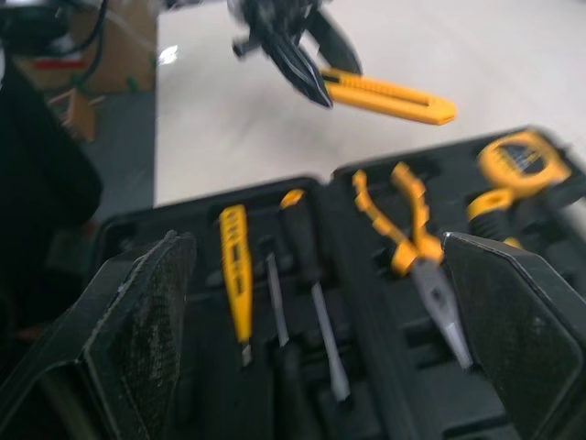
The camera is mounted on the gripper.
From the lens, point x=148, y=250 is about 81 millimetres away.
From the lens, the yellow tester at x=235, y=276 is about 248 millimetres away.
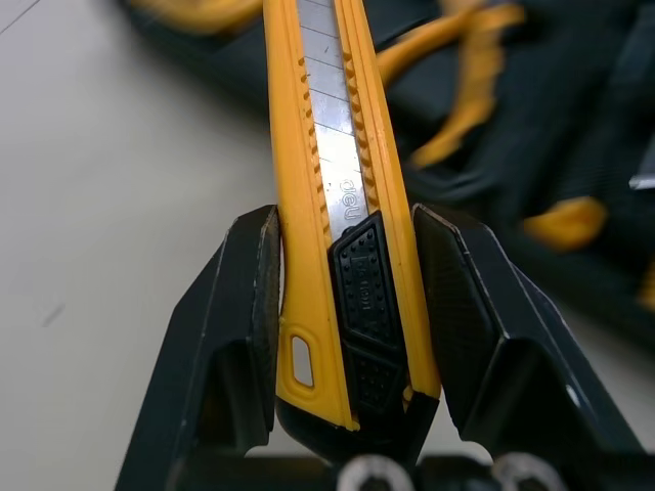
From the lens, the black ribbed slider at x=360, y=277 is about 91 millimetres away.
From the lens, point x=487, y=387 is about 63 millimetres away.
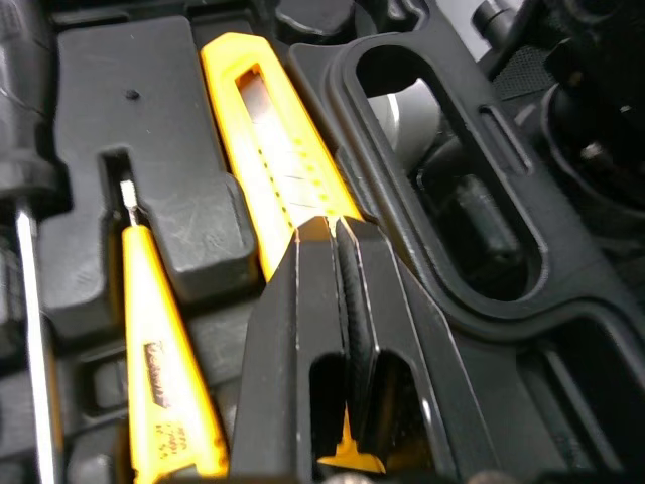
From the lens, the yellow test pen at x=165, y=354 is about 87 millimetres away.
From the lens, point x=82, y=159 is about 106 millimetres away.
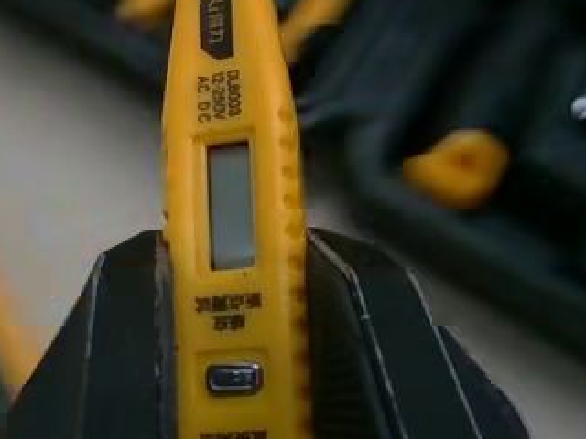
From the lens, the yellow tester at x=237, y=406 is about 79 millimetres away.
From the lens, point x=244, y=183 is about 91 millimetres away.
